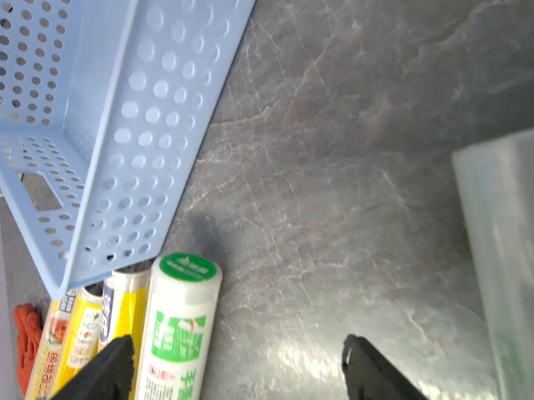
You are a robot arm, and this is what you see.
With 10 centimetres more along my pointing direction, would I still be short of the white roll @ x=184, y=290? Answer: no
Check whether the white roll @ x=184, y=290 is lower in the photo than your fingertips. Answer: No.
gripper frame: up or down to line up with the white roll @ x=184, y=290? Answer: Go down.
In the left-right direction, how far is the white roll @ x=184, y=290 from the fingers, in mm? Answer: 31 millimetres to the left, more or less.
